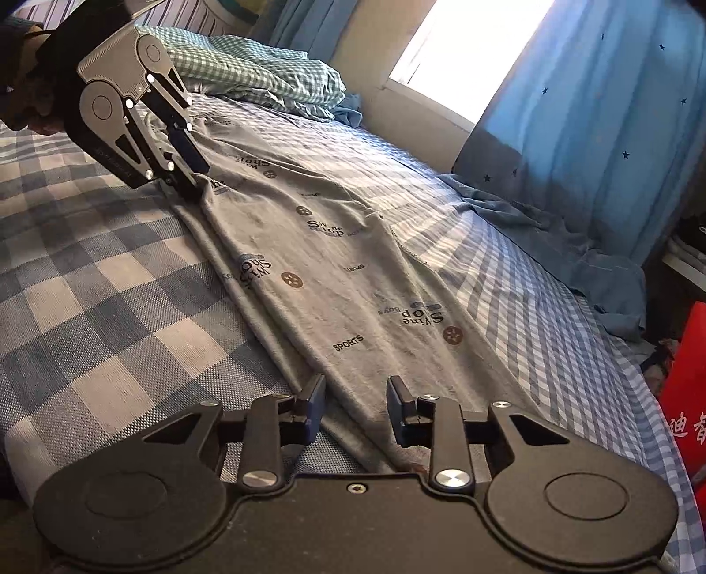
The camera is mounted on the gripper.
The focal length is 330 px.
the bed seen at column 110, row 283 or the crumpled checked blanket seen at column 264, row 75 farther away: The crumpled checked blanket.
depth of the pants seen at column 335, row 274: 25.6 cm.
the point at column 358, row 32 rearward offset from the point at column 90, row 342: 107.7 cm.
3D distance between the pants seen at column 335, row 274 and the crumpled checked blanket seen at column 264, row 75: 82.3 cm.
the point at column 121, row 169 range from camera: 16.1 cm.
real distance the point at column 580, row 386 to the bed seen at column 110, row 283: 50.2 cm.
